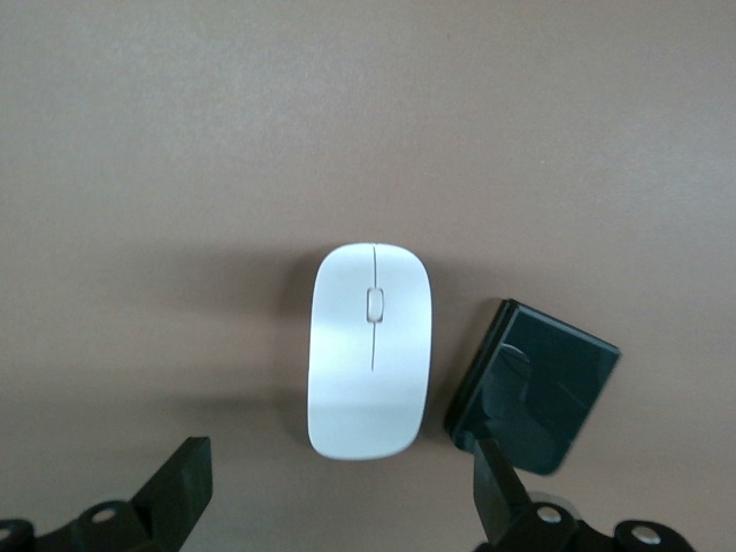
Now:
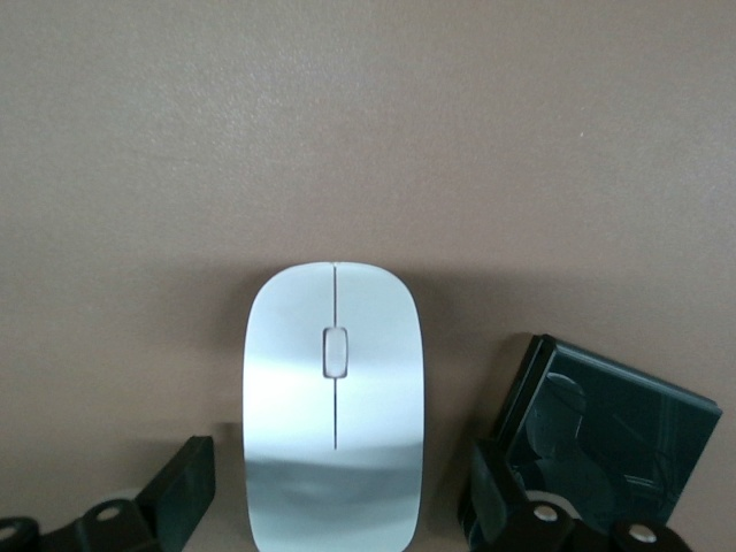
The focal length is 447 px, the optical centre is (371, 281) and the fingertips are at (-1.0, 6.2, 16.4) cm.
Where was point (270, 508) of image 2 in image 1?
[325, 410]
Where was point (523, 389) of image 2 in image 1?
[494, 336]
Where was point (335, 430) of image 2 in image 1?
[373, 357]
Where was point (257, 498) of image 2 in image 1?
[316, 403]
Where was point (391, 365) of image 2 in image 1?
[411, 314]
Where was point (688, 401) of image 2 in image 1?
[601, 346]
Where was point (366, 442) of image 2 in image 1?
[393, 365]
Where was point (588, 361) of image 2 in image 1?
[538, 317]
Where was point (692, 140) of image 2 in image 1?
[616, 170]
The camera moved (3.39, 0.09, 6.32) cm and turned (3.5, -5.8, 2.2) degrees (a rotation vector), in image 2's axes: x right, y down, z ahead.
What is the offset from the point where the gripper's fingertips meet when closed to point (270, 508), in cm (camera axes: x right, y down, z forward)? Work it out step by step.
Same point in image 1: (325, 410)
Lens distortion: small
Without the rotation = (325, 410) rotated by (-3.5, 5.8, -2.2) degrees = (376, 440)
Disparity in x = 376 - 270 = 106 px
Pixels from centre = 376 - 371 = 5 px
Depth = (focal length × move right - pixels from centre × move ahead) / disparity = (447 × 3.39 - 5 × 6.32) / 106 = (1515.33 - 31.6) / 106 = 1483.73 / 106 = 14.0 cm
Right of the camera = (x - centre x) × depth / focal length = (270 - 371) × 14.0 / 447 = -3.2 cm
Down from the camera = (y - centre y) × depth / focal length = (508 - 281) × 14.0 / 447 = 7.1 cm
From the fingertips = (right, down, depth) - fingertips = (-3.2, 7.1, 14.0) - (-1.0, 6.2, 16.4) = (-2.2, 0.9, -2.4) cm
Between the fingers? maybe
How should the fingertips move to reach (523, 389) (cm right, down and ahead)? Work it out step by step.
Same point in image 1: (494, 336)
Lens distortion: small
Without the rotation = (494, 336) rotated by (-3.5, 5.8, -2.2) degrees = (548, 360)
Disparity in y = 360 - 389 = -29 px
Pixels from centre = 360 - 281 = 79 px
Depth = (focal length × move down - pixels from centre × move ahead) / disparity = (447 × 0.09 - 79 × 6.32) / (-29) = (40.23 - 499.28) / (-29) = -459.05 / (-29) = 15.8 cm
Right of the camera = (x - centre x) × depth / focal length = (523 - 371) × 15.8 / 447 = 5.4 cm
Down from the camera = (y - centre y) × depth / focal length = (389 - 281) × 15.8 / 447 = 3.8 cm
From the fingertips = (right, down, depth) - fingertips = (5.4, 3.8, 15.8) - (-1.0, 6.2, 16.4) = (6.4, -2.4, -0.6) cm
Between the fingers? no
